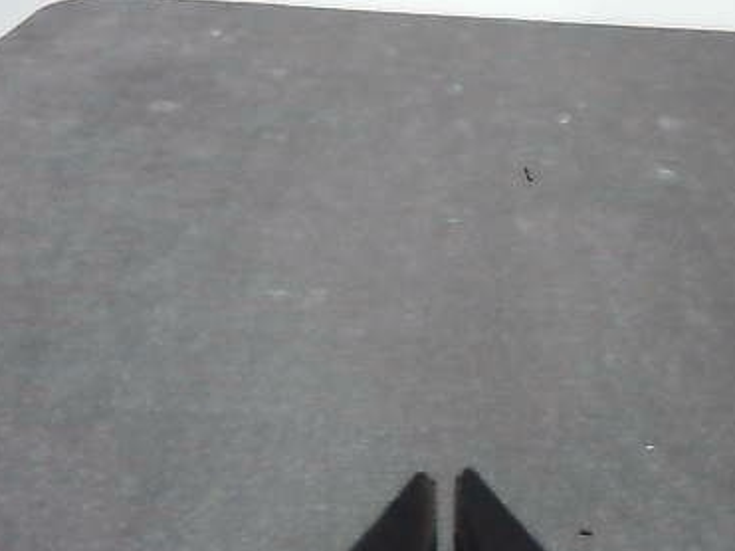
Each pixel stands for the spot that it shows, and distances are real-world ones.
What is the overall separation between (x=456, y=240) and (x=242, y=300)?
104mm

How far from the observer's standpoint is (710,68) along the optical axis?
616mm

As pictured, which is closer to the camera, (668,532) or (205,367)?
(668,532)

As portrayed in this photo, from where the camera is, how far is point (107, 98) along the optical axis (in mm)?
542

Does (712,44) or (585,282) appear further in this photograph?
(712,44)

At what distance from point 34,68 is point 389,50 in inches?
8.94

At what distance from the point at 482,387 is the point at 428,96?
0.284 m

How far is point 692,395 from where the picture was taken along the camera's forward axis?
0.320 meters

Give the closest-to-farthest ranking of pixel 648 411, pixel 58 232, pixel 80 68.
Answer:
pixel 648 411, pixel 58 232, pixel 80 68

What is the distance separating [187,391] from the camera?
1.052 feet

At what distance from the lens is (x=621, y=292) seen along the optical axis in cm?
37.6

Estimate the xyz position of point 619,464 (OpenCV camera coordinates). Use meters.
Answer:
(0.083, 0.062, 0.290)

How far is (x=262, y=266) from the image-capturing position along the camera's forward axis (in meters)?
0.391

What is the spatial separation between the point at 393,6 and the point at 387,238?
34.2 cm

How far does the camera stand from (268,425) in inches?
12.07

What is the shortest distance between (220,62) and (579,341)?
35.1 cm

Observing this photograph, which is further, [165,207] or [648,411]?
[165,207]

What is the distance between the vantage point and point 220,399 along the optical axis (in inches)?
12.50

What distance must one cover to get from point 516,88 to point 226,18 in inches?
9.17

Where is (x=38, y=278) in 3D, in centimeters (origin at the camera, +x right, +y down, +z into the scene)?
(-13.2, 0.1, 37.9)

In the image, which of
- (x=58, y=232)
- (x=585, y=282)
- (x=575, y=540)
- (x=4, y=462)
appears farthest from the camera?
(x=58, y=232)

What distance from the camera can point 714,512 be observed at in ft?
0.893

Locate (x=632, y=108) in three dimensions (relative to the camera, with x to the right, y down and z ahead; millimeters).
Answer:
(166, -105, 551)
